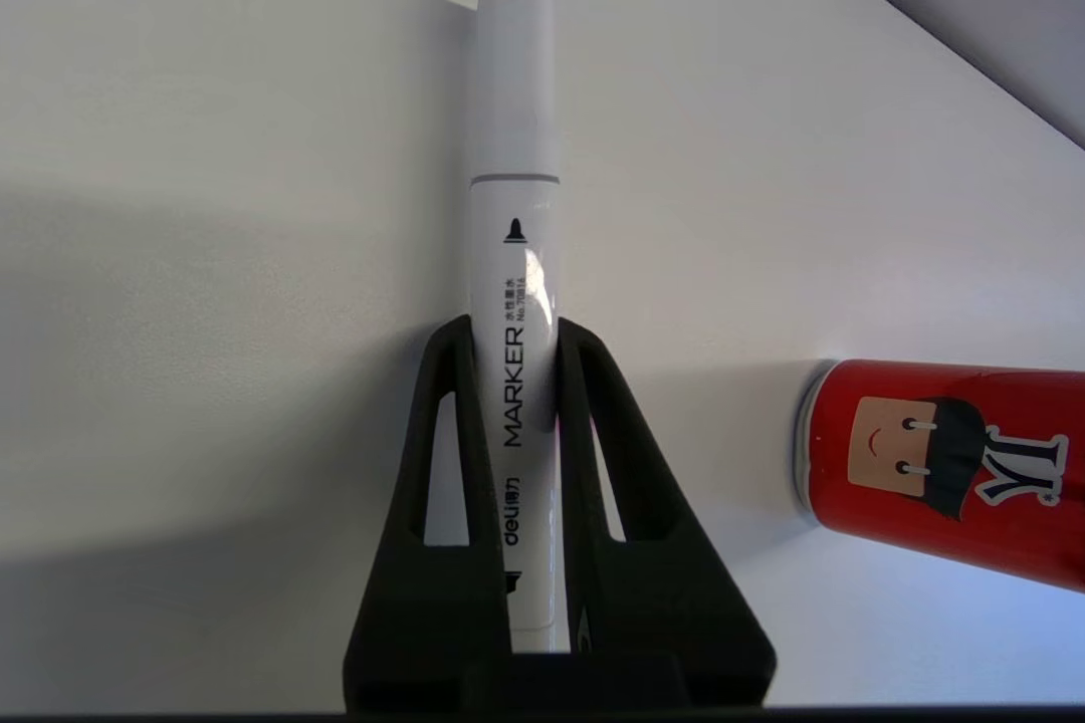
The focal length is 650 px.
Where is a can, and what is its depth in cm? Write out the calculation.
Location: (948, 453)
Edges: (946, 556), (957, 366)
Size in pixels = √((957 − 946)² + (556 − 366)²) = 190 px
True size ≈ 5.2 cm
Distance from the camera = focal length × true size ÷ size in pixels = 650 × 5.2 ÷ 190 = 17.8 cm
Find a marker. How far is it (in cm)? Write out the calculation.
Location: (511, 144)
Edges: (472, 324), (557, 324)
Size in pixels = 557 − 472 = 85 px
True size ≈ 1.5 cm
Distance from the camera = focal length × true size ÷ size in pixels = 650 × 1.5 ÷ 85 = 11.5 cm
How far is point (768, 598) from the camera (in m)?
0.211
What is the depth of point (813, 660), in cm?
22.7
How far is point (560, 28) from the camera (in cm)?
15.2
